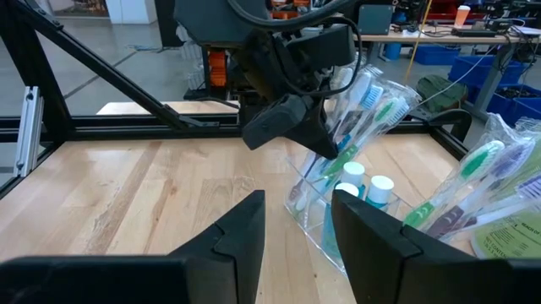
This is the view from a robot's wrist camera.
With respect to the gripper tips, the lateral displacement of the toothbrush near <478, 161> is 12.1 cm right.
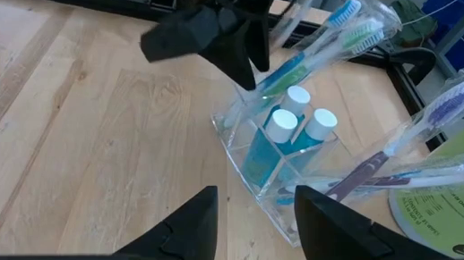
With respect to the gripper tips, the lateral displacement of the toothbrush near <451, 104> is 11.1 cm right.
